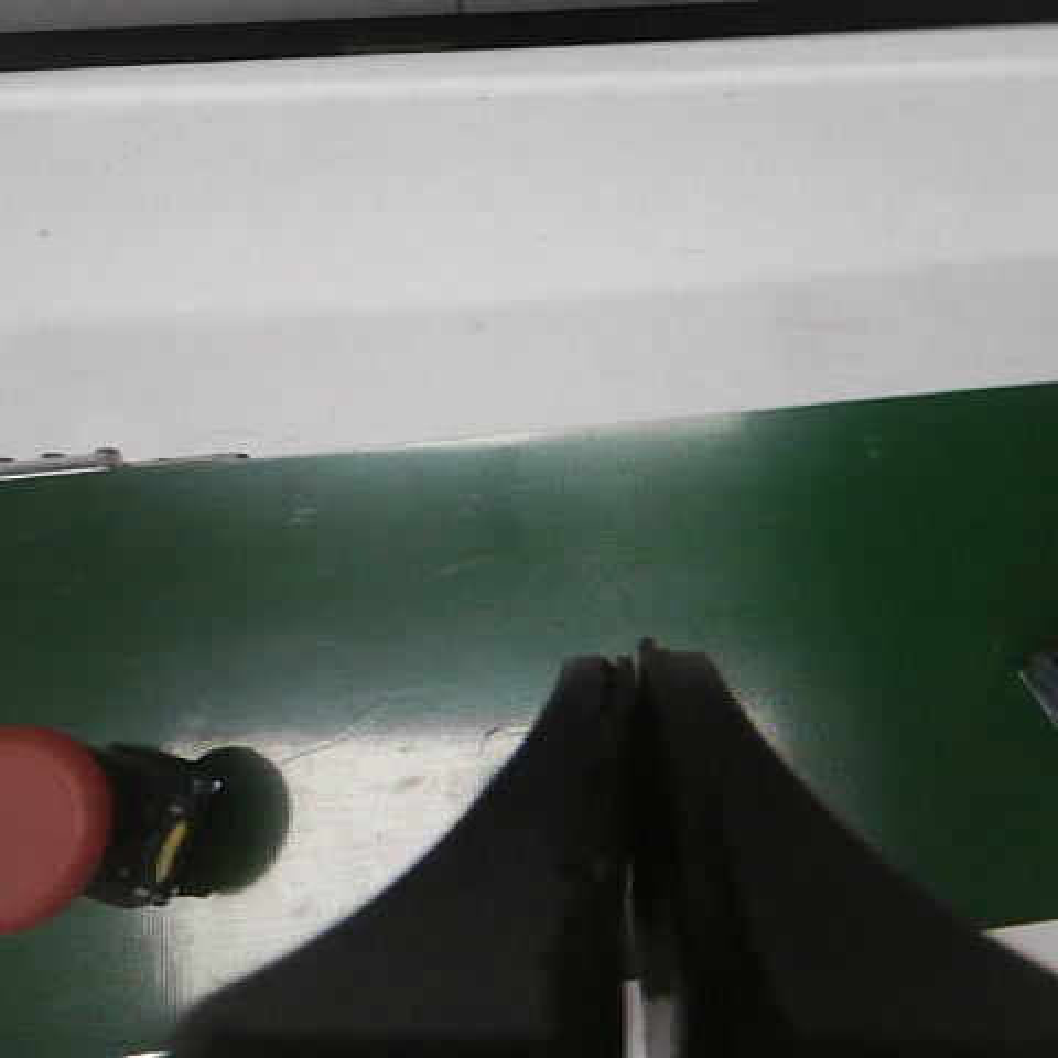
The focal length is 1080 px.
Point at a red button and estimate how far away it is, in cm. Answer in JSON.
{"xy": [20, 794], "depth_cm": 21.1}
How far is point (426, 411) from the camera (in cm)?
37.6
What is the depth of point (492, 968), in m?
0.061
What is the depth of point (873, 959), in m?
0.064
